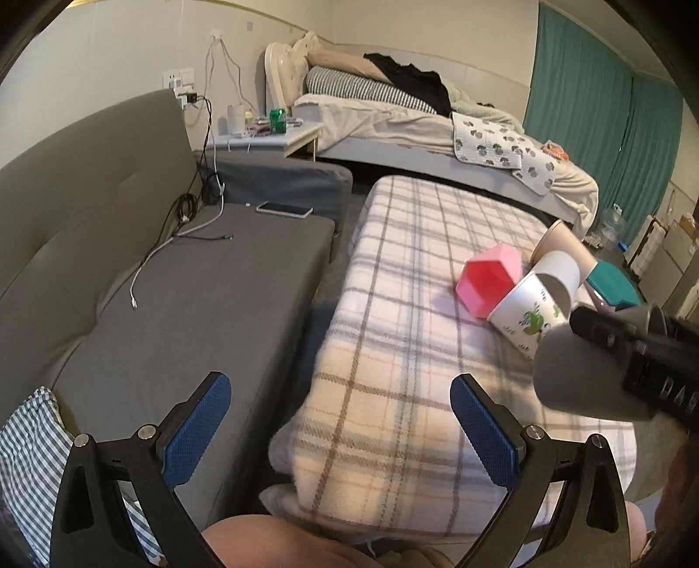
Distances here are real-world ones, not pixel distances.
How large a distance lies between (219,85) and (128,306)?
3.257 feet

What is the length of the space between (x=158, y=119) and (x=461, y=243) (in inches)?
32.72

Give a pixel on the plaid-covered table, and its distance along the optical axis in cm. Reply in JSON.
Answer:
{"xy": [406, 350], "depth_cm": 22.4}

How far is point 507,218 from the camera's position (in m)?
0.45

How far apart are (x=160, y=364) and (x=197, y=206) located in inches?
22.44

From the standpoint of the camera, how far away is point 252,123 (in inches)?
39.99

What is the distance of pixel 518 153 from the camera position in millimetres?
1055

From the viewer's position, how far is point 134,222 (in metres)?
0.53

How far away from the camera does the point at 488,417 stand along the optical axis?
2.93 inches

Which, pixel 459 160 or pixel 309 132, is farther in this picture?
pixel 459 160

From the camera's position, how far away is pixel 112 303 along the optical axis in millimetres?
478

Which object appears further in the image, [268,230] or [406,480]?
[268,230]

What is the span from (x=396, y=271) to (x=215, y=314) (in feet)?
1.22

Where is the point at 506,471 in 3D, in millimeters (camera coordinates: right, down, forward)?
(50, 51, 56)

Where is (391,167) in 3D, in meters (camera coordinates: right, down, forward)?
(0.306, -0.772, 1.417)

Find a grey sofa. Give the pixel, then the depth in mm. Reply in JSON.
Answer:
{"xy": [175, 297], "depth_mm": 510}

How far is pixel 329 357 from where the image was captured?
0.705ft

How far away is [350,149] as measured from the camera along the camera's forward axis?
1.30m

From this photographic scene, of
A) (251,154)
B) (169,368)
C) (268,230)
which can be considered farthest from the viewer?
(251,154)
